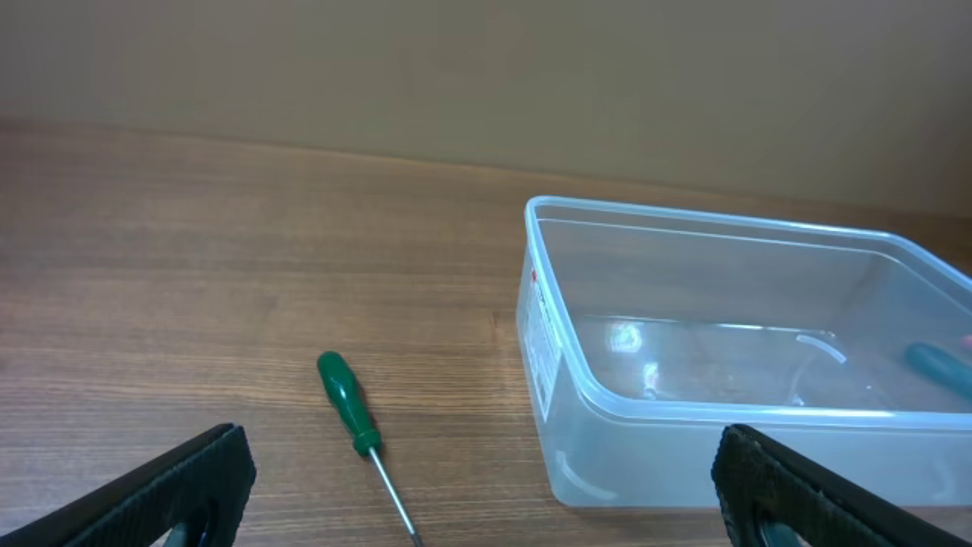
Teleop here — fingers closer to the green screwdriver at (342, 388) or the container at (706, 321)? -> The green screwdriver.
